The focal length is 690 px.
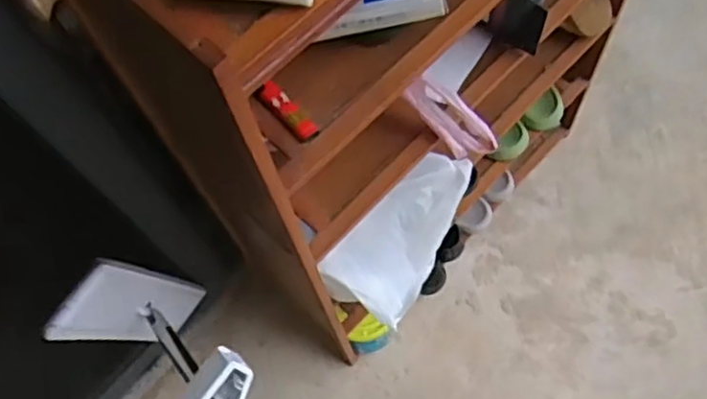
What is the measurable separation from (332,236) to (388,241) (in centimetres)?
15.3

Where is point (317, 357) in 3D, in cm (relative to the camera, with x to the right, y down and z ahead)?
(-6.8, 30.2, 131.1)

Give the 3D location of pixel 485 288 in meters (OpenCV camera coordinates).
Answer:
(0.267, 0.180, 1.370)

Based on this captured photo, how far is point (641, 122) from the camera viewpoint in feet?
4.912

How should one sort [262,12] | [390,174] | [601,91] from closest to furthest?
[262,12]
[390,174]
[601,91]

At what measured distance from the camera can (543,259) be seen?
4.648 feet

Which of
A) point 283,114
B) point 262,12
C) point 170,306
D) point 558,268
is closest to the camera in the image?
point 262,12

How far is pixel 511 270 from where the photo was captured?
137.5 cm

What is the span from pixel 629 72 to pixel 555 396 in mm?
756

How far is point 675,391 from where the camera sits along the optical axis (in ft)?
4.008

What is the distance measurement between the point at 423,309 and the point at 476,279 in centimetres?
12.4

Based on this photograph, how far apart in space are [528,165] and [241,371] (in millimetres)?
853

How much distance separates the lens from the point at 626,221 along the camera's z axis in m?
1.412

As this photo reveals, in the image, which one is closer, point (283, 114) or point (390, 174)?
point (283, 114)

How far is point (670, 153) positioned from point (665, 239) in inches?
7.92

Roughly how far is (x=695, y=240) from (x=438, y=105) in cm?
87.9

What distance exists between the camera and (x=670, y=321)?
132.4 cm

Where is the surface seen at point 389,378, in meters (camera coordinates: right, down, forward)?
(0.070, 0.344, 1.305)

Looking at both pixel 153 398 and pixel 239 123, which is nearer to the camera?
pixel 239 123

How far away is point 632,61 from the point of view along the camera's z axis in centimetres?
154.5

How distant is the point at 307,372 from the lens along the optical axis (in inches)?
51.18

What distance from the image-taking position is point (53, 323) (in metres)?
0.849

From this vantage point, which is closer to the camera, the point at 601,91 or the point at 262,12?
the point at 262,12
